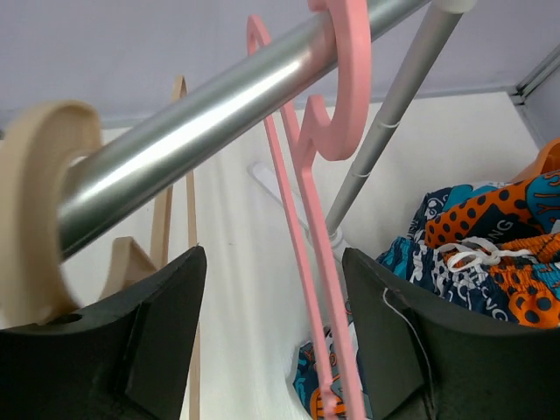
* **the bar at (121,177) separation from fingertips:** 75 millimeters
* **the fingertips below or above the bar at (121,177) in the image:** below
